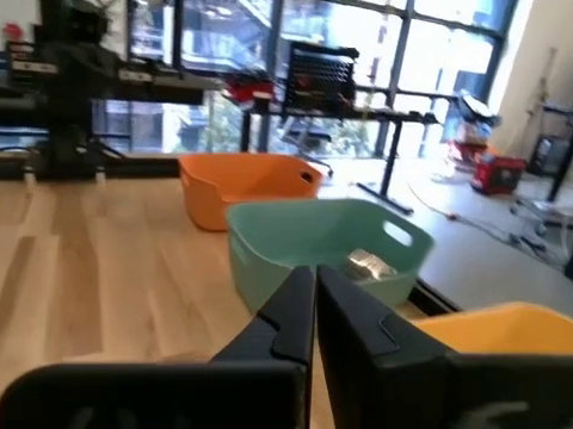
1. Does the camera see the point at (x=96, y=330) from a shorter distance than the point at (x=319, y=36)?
Yep
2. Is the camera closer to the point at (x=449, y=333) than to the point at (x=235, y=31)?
Yep
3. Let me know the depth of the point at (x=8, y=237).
1.5 feet
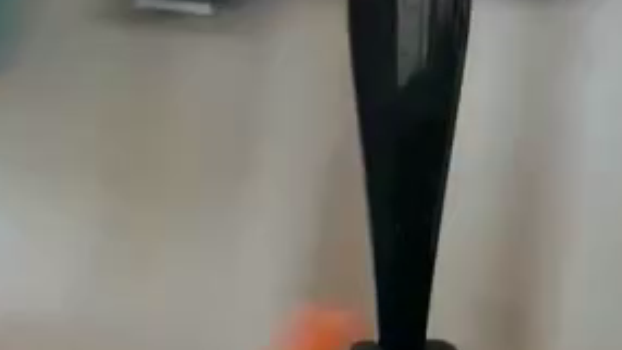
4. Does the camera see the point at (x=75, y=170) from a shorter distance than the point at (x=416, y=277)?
Nope
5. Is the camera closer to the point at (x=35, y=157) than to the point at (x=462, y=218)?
Nope
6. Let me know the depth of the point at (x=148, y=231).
0.9 feet
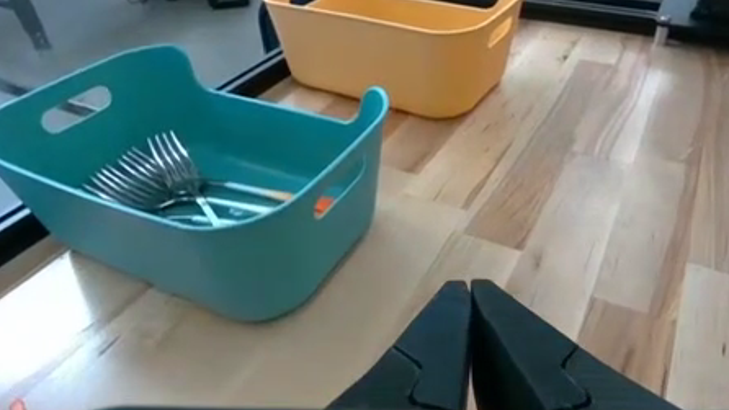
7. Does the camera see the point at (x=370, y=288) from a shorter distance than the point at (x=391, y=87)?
Yep
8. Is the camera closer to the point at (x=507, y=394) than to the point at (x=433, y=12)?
Yep
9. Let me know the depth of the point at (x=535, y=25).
1.9 feet
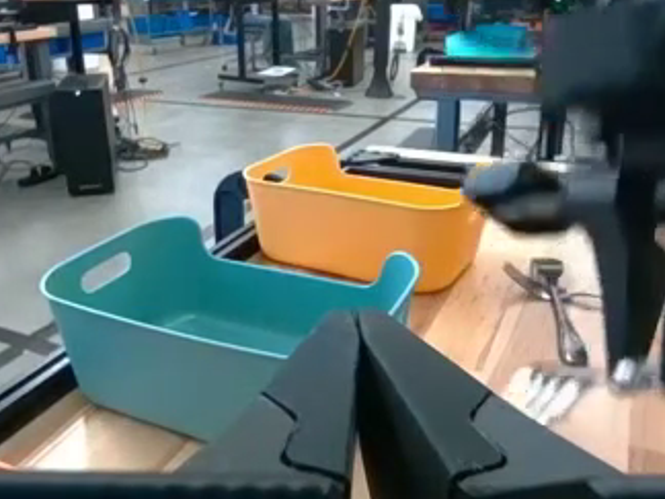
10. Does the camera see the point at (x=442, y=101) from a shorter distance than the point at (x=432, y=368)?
Nope
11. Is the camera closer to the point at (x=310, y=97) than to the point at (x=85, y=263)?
Nope
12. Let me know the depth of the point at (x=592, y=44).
0.8 feet
